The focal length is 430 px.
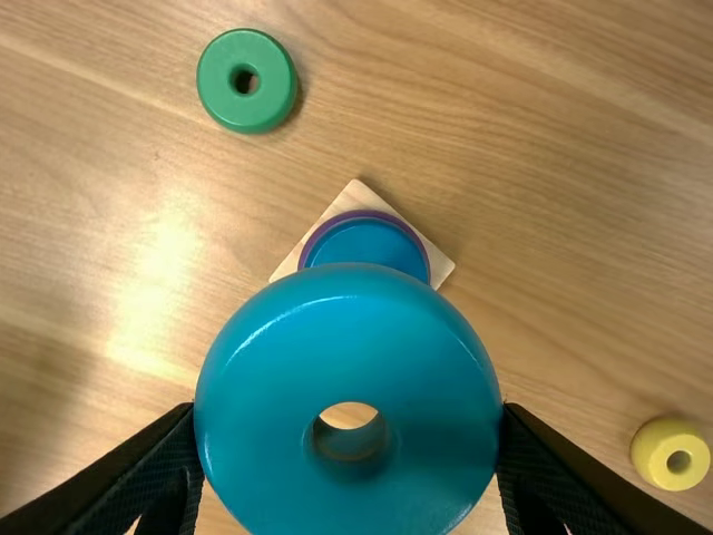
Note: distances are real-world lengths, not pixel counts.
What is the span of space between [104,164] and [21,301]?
0.107m

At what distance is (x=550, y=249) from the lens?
288 mm

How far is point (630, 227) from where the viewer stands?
0.287 m

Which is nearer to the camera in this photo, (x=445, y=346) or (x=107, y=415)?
(x=445, y=346)

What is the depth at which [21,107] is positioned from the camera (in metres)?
0.263

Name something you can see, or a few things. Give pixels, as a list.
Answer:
- light blue ring (351, 330)

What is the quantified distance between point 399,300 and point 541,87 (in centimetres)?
25.5

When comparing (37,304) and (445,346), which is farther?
(37,304)

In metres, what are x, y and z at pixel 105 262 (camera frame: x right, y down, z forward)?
(-0.159, -0.005, 0.279)

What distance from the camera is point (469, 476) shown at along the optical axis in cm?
8.3

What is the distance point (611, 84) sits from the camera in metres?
0.272

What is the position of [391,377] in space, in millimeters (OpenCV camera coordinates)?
(8, 19, 78)

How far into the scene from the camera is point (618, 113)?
27.5 centimetres

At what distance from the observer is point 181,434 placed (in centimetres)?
8.1

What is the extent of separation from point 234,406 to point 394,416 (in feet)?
0.096

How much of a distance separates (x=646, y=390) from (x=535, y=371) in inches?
3.33

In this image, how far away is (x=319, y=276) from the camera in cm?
8.1
